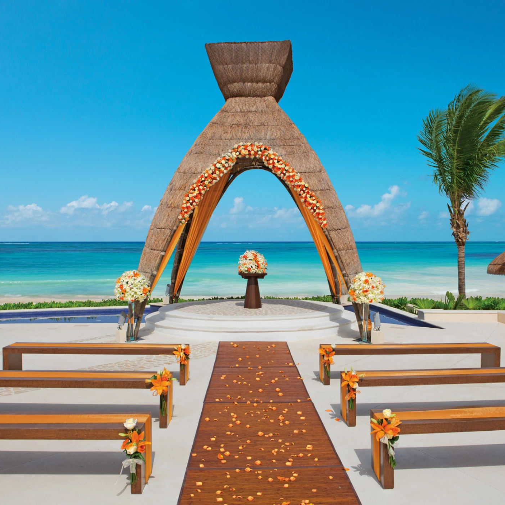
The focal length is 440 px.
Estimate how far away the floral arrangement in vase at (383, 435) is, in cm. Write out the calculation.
Endpoints: (370, 421), (396, 463)
Physical size ≈ 32.7 cm
Size in the image = sqrt((396 - 370)^2 + (463 - 421)^2) = 49 px
Depth = focal length * physical size / size in the image = 440 * 32.7 / 49 = 293.6 cm
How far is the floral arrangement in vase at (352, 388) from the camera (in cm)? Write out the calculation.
Endpoints: (358, 373), (348, 409)
Physical size ≈ 32.9 cm
Size in the image = sqrt((358 - 348)^2 + (409 - 373)^2) = 37 px
Depth = focal length * physical size / size in the image = 440 * 32.9 / 37 = 391.2 cm
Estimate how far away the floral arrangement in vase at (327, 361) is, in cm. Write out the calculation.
Endpoints: (321, 345), (329, 377)
Physical size ≈ 38.9 cm
Size in the image = sqrt((329 - 321)^2 + (377 - 345)^2) = 33 px
Depth = focal length * physical size / size in the image = 440 * 38.9 / 33 = 518.7 cm
